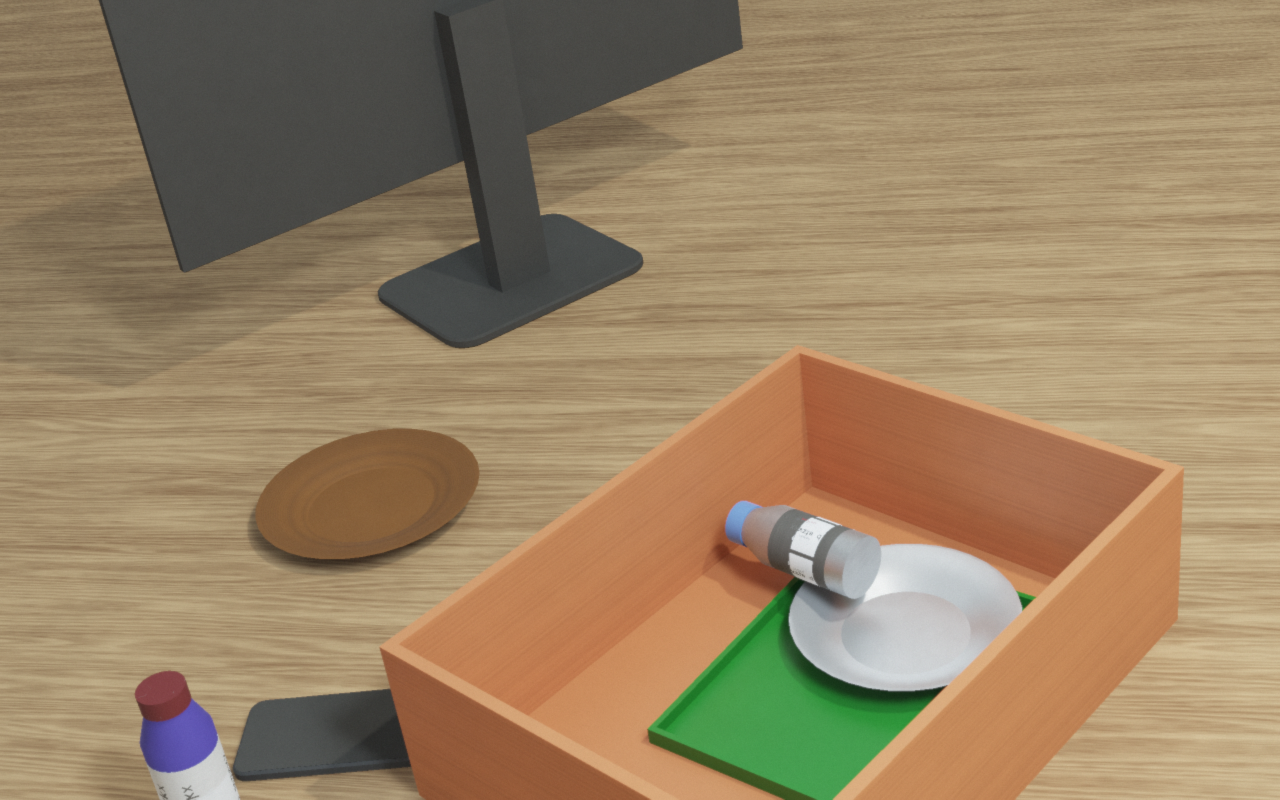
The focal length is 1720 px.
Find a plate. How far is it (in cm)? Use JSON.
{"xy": [367, 493], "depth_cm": 136.3}
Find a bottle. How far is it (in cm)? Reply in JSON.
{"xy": [807, 546], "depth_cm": 113.2}
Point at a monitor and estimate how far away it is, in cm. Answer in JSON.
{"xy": [392, 115], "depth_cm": 150.7}
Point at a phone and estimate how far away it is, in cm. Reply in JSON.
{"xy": [321, 736], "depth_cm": 111.7}
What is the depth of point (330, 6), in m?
1.435
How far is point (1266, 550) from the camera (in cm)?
116.5
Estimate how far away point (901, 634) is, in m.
1.125
